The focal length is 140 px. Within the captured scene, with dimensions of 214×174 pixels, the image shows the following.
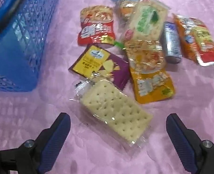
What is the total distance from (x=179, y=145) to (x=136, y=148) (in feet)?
0.276

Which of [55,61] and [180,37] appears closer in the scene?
[55,61]

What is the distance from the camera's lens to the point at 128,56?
0.614 feet

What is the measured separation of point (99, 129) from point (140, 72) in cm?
8.9

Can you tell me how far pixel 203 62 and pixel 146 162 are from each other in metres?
0.170

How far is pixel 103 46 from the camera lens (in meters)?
0.200

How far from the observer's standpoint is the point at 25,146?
0.069m

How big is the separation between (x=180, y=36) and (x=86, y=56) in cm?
16.1

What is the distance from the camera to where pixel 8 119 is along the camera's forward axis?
0.504 ft

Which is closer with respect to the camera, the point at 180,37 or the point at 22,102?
the point at 22,102

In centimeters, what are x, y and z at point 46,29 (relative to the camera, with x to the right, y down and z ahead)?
(-9.5, -8.7, 19.6)

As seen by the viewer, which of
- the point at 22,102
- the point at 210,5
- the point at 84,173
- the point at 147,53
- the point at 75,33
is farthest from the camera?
the point at 210,5

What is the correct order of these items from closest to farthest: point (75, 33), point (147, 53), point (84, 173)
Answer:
point (84, 173) < point (147, 53) < point (75, 33)

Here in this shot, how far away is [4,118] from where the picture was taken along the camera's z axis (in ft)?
0.501

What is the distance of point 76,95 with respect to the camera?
17.5 centimetres

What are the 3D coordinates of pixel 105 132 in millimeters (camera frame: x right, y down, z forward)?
(-2, 54, 163)

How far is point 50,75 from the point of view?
181mm

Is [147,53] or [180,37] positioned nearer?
[147,53]

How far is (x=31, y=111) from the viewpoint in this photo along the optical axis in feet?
0.531

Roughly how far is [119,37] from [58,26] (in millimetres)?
104

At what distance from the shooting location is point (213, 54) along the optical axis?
0.190 metres

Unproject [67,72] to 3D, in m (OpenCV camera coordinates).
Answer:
(-0.053, -0.019, 0.185)

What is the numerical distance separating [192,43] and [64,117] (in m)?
0.216
